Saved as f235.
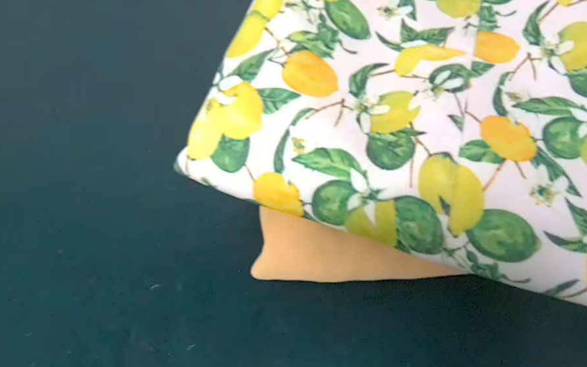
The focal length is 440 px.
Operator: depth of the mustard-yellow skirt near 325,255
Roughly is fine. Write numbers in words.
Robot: eight inches
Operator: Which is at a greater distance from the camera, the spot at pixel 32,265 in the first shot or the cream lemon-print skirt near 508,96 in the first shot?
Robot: the spot at pixel 32,265 in the first shot
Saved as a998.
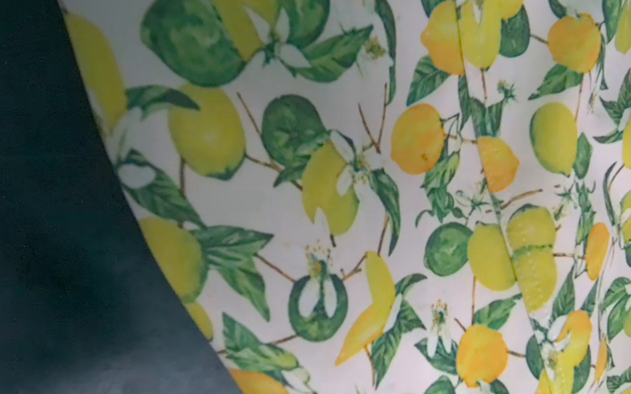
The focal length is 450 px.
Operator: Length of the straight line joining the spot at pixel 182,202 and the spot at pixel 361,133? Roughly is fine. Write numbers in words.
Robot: two inches
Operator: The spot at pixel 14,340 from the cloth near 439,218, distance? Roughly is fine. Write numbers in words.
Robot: five inches
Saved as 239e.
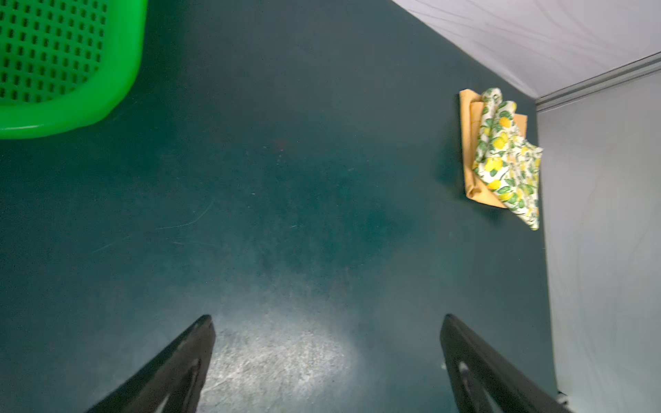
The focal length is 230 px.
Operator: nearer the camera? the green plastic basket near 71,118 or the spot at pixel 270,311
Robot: the green plastic basket near 71,118
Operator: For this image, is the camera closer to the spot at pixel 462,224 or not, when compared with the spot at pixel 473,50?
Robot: yes
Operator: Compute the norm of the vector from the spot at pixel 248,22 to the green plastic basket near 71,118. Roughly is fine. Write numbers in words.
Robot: nine inches
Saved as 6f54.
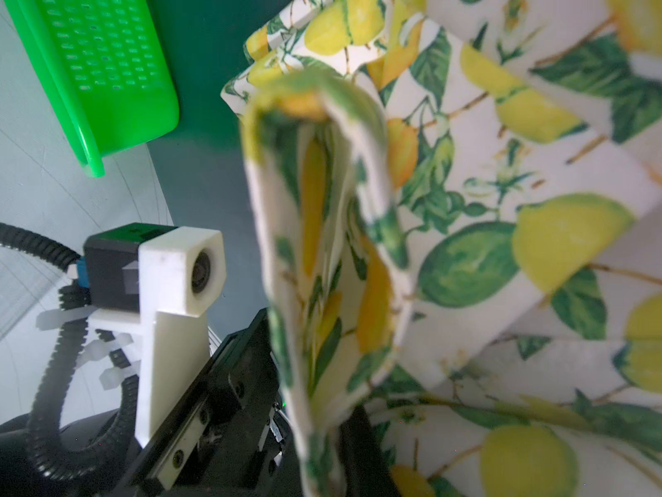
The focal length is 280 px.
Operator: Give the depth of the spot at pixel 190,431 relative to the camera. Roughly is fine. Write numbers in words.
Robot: five inches
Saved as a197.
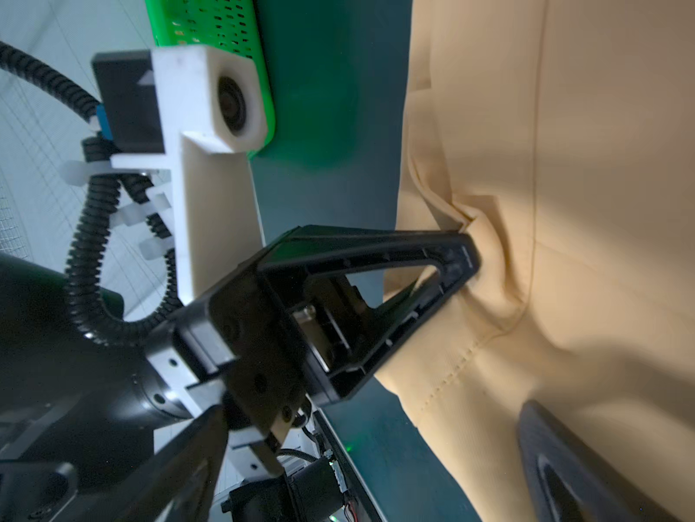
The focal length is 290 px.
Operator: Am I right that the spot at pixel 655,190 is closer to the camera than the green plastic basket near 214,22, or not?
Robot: yes
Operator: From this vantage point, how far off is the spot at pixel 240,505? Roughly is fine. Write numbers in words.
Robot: thirteen inches
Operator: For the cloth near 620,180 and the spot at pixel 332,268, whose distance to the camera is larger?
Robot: the spot at pixel 332,268
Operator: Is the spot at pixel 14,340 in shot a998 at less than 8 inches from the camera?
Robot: yes
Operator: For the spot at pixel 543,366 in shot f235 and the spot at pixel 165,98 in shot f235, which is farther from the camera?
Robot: the spot at pixel 165,98 in shot f235
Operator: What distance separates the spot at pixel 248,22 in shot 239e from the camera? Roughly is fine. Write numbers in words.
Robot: eleven inches
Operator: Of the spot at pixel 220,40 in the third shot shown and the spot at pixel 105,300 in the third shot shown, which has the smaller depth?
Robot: the spot at pixel 105,300 in the third shot shown
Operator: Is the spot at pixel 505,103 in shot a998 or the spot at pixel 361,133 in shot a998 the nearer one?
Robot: the spot at pixel 361,133 in shot a998
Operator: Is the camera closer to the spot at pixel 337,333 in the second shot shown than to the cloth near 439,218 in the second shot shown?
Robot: yes
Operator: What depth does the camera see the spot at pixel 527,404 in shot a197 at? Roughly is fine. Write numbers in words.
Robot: three inches
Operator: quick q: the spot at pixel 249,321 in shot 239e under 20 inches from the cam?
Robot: yes
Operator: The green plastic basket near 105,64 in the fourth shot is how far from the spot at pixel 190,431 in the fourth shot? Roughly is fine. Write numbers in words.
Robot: eleven inches
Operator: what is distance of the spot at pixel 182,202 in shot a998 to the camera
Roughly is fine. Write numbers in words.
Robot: four inches
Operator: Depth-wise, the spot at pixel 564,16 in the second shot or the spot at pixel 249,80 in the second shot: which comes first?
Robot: the spot at pixel 249,80 in the second shot
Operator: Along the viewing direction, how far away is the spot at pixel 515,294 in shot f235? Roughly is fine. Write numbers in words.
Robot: seven inches
